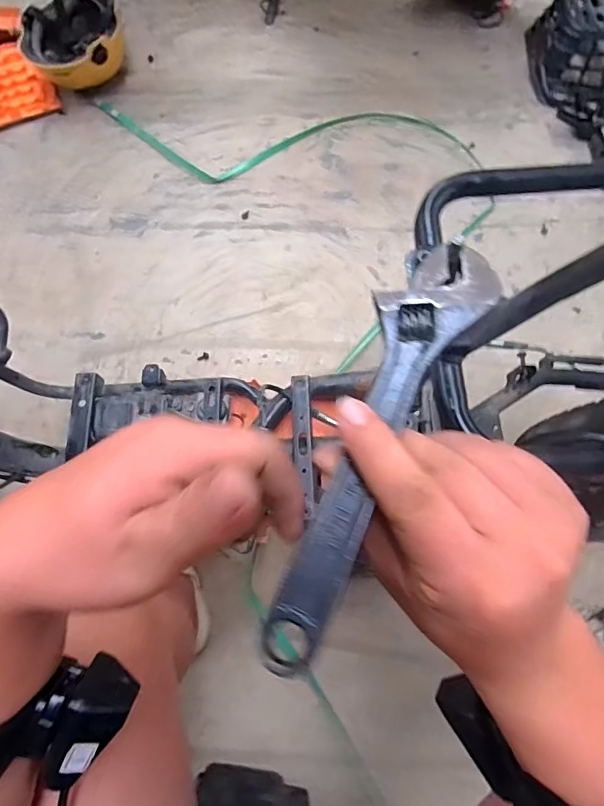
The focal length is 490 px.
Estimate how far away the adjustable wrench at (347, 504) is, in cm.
20.8
